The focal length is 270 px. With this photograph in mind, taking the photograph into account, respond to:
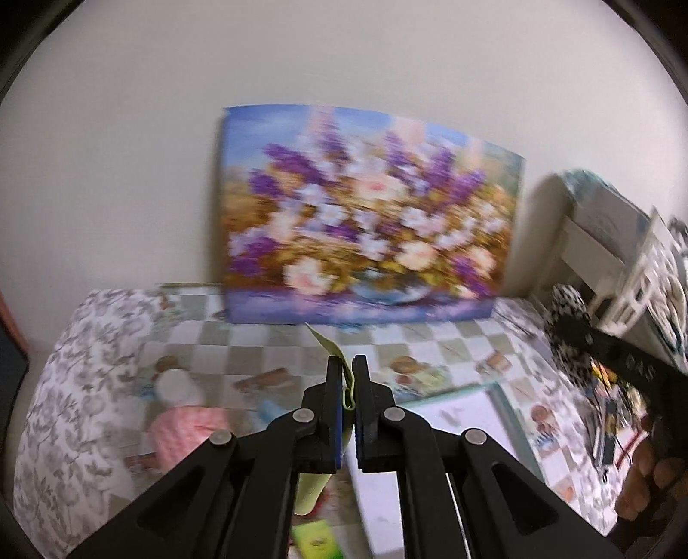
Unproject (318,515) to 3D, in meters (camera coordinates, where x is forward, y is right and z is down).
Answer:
(0.253, -0.031, 0.284)

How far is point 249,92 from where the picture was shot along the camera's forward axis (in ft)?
1.092

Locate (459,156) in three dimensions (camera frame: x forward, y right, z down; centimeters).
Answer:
(40.9, 21.9, -26.0)

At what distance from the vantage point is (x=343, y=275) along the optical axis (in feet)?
1.561

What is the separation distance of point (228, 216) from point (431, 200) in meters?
0.357

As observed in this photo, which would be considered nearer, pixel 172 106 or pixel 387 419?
pixel 387 419

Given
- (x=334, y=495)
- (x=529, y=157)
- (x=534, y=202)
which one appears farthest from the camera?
(x=534, y=202)

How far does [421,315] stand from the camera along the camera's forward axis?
0.537 metres

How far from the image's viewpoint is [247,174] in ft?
1.239

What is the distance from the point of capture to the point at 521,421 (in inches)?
14.59

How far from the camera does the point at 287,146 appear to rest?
369mm

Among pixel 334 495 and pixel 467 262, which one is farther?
pixel 467 262

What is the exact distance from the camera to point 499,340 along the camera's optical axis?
1.712 feet

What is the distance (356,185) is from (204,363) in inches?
15.81

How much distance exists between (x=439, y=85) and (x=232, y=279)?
0.530m

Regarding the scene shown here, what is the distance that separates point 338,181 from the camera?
40.6 cm

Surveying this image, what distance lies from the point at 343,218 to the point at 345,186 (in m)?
0.055
